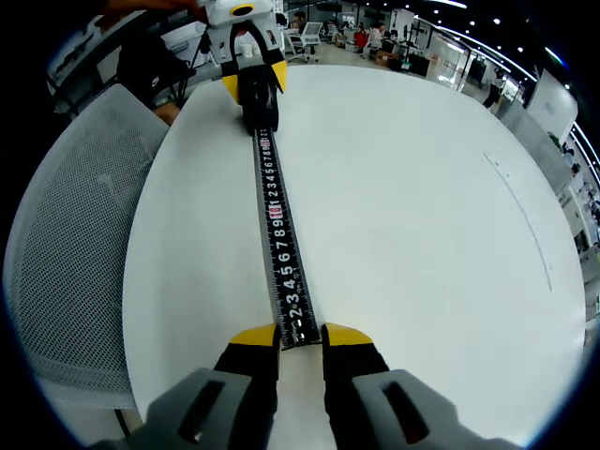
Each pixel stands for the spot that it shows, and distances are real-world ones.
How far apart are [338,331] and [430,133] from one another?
33.7 centimetres

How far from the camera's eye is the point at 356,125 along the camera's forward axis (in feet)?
0.81

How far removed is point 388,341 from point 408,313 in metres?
0.03

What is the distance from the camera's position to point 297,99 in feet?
0.95

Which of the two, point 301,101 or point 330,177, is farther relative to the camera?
point 301,101

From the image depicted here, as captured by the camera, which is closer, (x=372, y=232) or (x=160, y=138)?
(x=372, y=232)

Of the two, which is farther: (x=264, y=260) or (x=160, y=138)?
(x=160, y=138)

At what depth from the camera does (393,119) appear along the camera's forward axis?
266 mm

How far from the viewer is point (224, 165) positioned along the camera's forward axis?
20.5 centimetres

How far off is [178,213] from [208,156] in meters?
0.09

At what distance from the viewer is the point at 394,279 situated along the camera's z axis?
0.472ft

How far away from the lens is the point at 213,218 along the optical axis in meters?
0.17

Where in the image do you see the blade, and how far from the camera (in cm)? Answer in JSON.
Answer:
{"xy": [274, 217], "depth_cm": 15.8}

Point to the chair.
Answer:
(75, 234)

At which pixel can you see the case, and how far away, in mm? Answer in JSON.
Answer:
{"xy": [256, 93], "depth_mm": 188}

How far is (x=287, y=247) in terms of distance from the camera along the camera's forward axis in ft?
0.48

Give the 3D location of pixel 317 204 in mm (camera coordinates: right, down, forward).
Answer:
(12, -25, 178)

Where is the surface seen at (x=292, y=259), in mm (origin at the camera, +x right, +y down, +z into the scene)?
(-8, 19, 140)

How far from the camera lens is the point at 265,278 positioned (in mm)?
145

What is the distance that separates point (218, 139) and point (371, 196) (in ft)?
0.69
